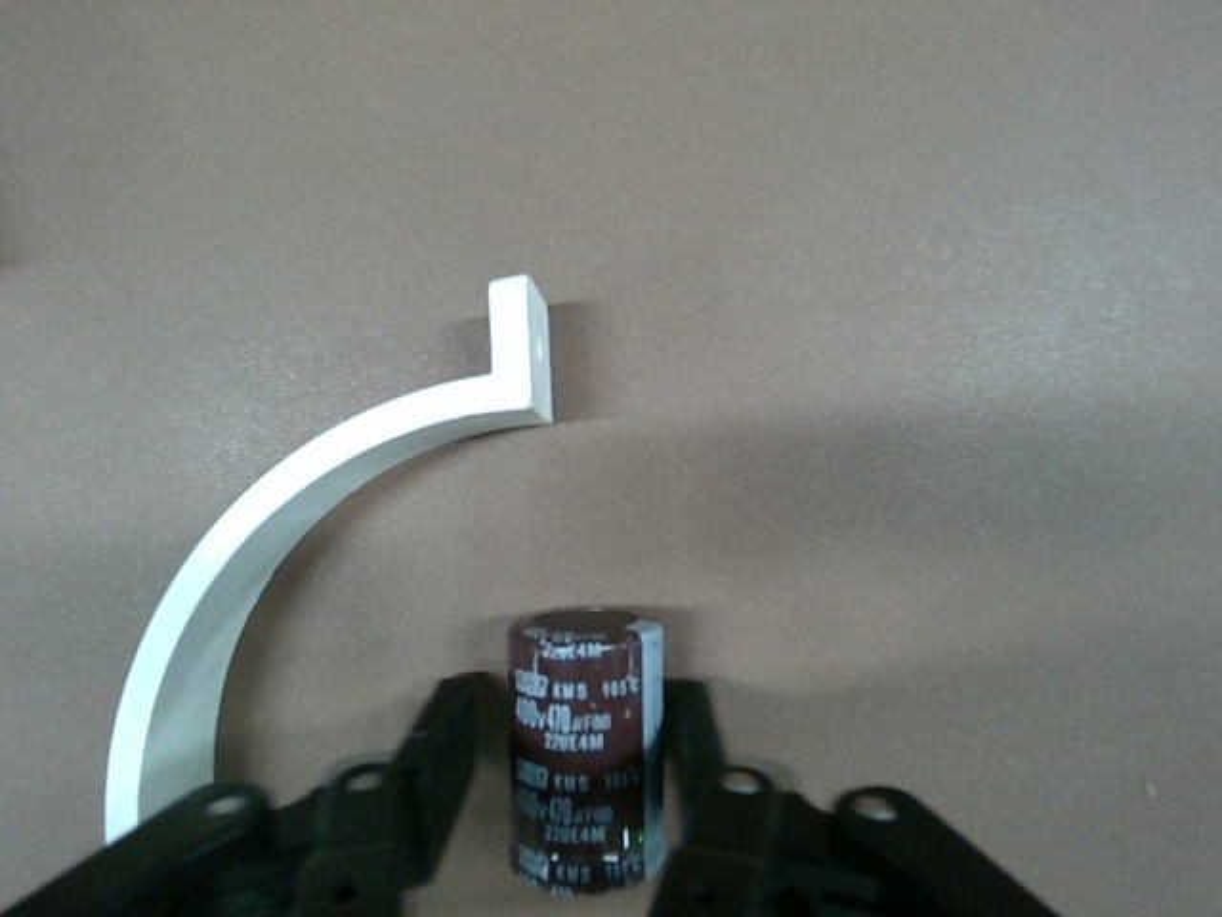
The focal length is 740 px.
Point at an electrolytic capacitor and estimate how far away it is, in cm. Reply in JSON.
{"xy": [581, 669], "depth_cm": 13.0}
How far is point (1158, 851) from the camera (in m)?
0.156
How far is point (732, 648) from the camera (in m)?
0.158
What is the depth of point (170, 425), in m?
0.161
